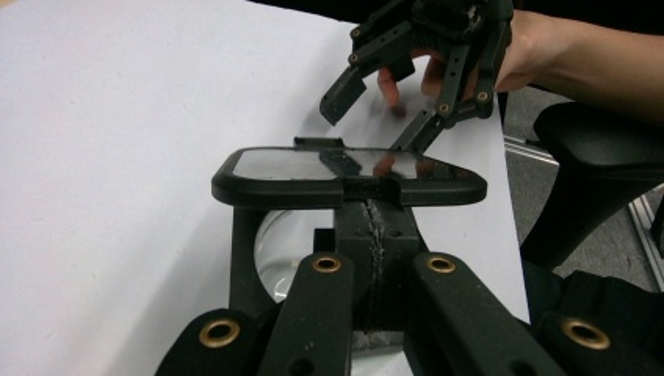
the spot at pixel <194, 196> depth value ... 9.1 in
the spot at pixel <35, 314> depth value ... 6.9 in
the spot at pixel <439, 129> depth value ... 8.1 in
the spot at pixel <525, 22> depth value ... 9.1 in
the spot at pixel <121, 254> depth value ... 7.9 in
the spot at pixel <501, 143> depth value ... 11.9 in
the spot at pixel <627, 179> depth from viewpoint ... 12.2 in
